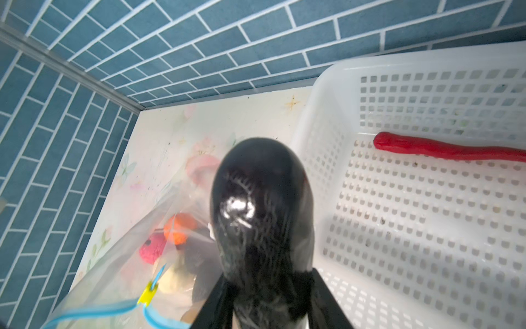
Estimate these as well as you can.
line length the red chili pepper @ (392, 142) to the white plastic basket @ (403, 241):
0.120 m.
